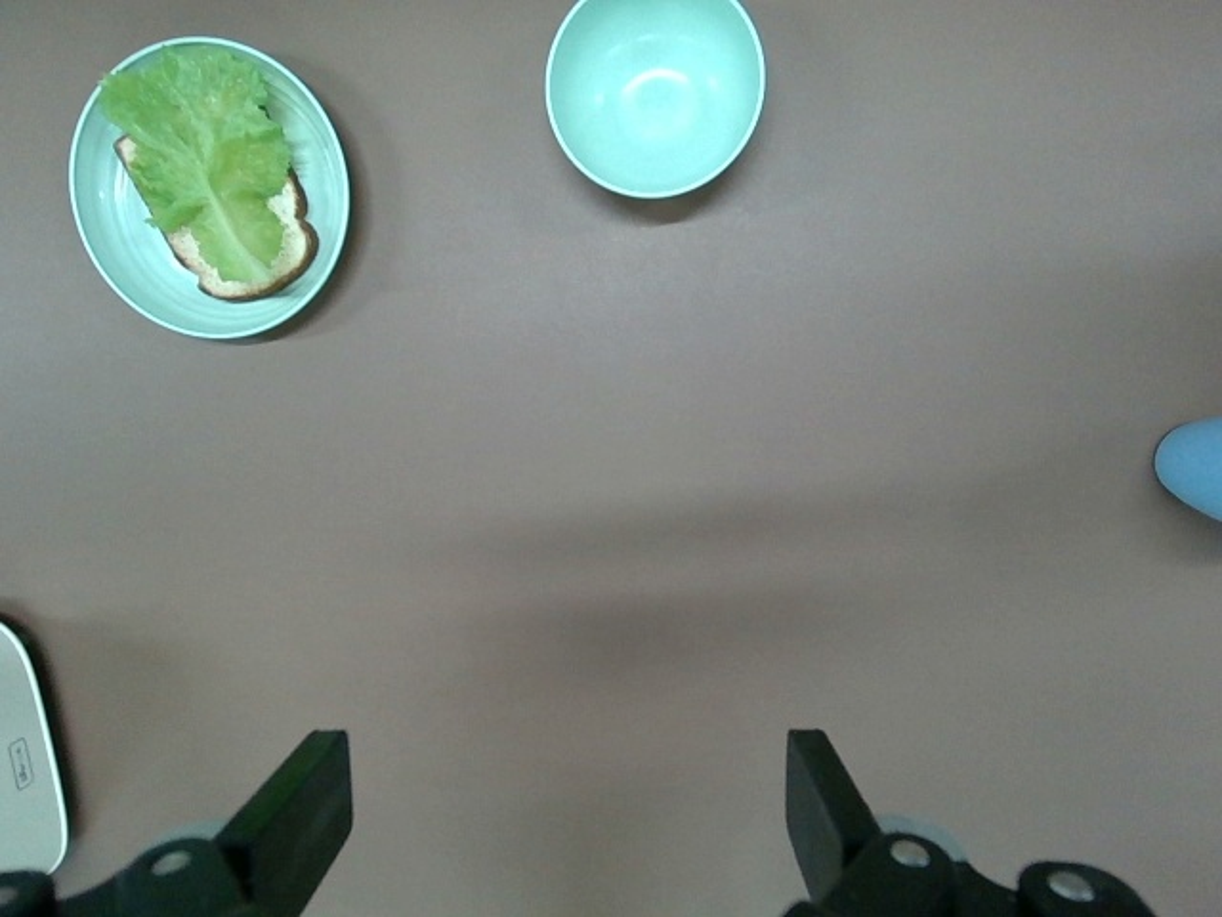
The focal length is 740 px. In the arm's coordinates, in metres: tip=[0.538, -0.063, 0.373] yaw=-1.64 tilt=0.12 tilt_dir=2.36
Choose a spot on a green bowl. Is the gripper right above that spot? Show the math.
Green bowl: at (655, 92)
Spot straight below the gripper: (643, 460)
Offset right in the picture: about 0.012 m
Offset up in the picture: about 0.247 m
Picture right, in the arm's axes = (cos(yaw), sin(yaw)) = (cos(-1.64), sin(-1.64)) = (-0.069, -0.998)
Picture up, in the arm's axes = (-sin(yaw), cos(yaw)) = (0.998, -0.069)
Move = offset right * picture right + offset up * picture up = 0.012 * (-0.069, -0.998) + 0.247 * (0.998, -0.069) = (0.246, -0.029) m
Goal = tip + move = (0.538, -0.063) + (0.246, -0.029) = (0.784, -0.092) m
Length of the move = sqrt(0.246^2 + (-0.029)^2) = 0.248 m
Lined up (within 0.02 m)? 0.248 >= 0.02, so no
